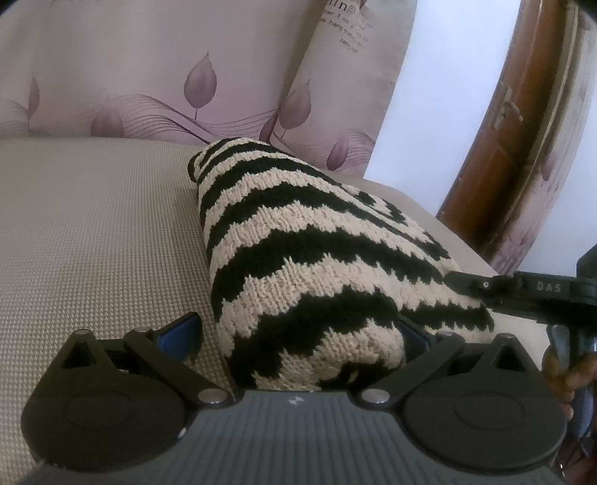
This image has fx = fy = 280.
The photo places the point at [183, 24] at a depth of 270 mm.
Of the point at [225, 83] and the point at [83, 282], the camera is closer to the point at [83, 282].
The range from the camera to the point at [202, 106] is 376 mm.
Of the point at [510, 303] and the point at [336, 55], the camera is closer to the point at [510, 303].
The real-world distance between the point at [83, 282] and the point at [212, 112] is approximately 356 mm.
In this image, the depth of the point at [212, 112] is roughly 390 mm.
